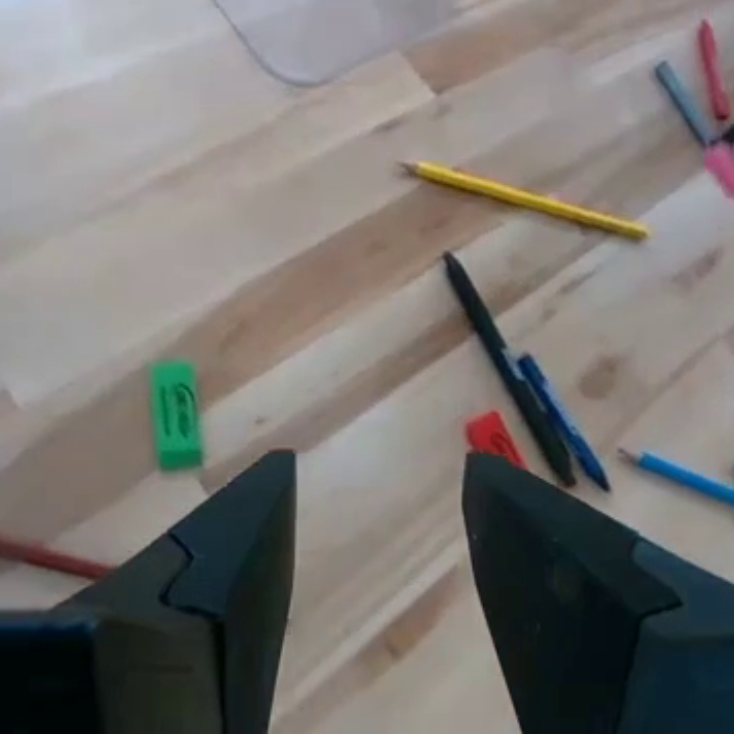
Q1. How far are the fingers' ends from the yellow pencil located at column 526, row 198, in millimeters? Digits only.
A1. 332

